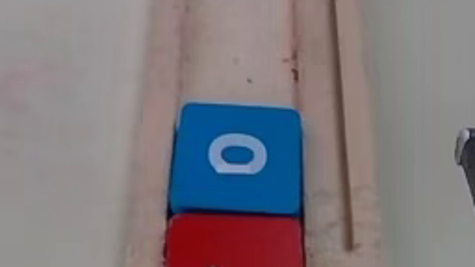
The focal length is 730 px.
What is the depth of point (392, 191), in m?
0.178
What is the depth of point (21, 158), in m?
0.189
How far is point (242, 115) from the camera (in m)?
0.184
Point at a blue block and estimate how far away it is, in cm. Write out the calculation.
Pixel: (236, 164)
Endpoints: (173, 157), (301, 160)
Apparent size = √((301 - 173)² + (160 - 157)²) = 128 px
True size ≈ 3.1 cm
Depth = focal length · true size / apparent size = 730 · 3.1 / 128 = 17.7 cm
